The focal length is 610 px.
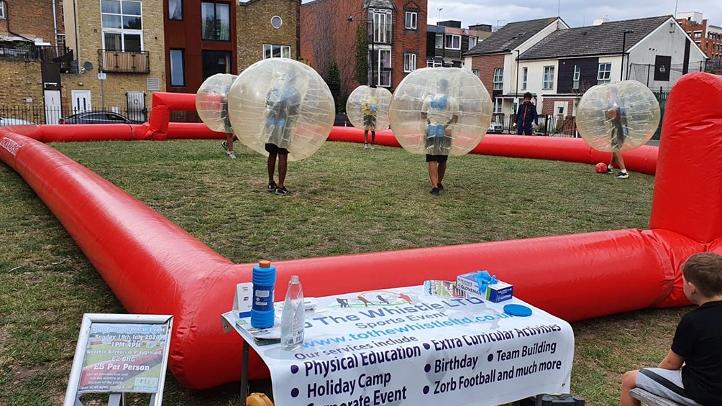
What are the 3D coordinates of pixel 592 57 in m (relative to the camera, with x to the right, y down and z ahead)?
(15.29, -9.57, 39.77)

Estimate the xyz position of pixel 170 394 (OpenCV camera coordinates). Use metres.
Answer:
(-1.13, 1.13, 3.60)

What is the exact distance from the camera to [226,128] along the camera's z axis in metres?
14.6

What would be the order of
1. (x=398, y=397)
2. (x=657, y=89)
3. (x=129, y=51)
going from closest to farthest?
(x=398, y=397)
(x=129, y=51)
(x=657, y=89)

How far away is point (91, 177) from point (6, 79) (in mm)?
27809

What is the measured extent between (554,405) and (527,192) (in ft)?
25.1

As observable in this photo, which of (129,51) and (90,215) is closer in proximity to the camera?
(90,215)

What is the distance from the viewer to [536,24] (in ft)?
157

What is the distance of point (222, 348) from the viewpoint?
342 cm

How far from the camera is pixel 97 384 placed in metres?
2.52

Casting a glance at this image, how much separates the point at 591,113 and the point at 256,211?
7.16m

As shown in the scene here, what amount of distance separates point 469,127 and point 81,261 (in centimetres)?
581

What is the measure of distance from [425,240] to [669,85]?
1601 inches

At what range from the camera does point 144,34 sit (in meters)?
34.5

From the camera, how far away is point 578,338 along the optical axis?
179 inches

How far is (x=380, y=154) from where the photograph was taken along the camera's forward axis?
55.4 ft

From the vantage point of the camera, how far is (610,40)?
40002 mm

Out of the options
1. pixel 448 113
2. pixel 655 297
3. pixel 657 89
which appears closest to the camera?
pixel 655 297

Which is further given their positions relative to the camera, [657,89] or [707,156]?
[657,89]

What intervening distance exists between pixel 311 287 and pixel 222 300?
55 centimetres

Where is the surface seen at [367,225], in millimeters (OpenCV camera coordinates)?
(88, 293, 7724)

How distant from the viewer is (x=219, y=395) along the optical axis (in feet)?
11.9
